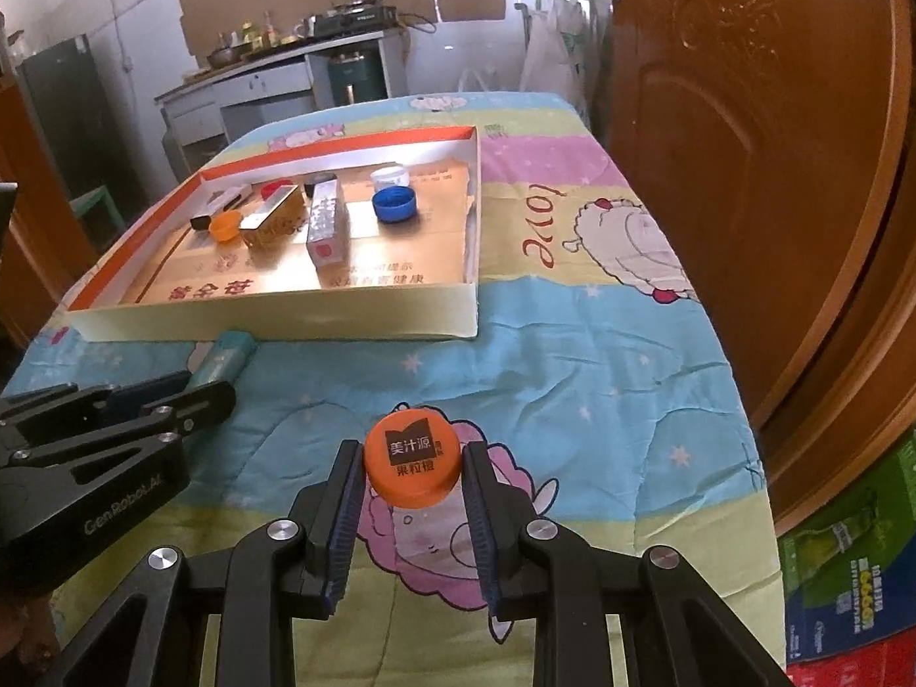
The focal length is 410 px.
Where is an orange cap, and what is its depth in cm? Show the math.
Location: (411, 450)
Endpoints: (412, 408), (412, 508)
Size in the image = 508 - 408 = 100 px
Physical size ≈ 3.1 cm
Distance = focal length * physical size / size in the image = 410 * 3.1 / 100 = 12.7 cm
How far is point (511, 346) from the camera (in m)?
0.183
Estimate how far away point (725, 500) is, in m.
0.116
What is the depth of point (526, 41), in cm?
148.8
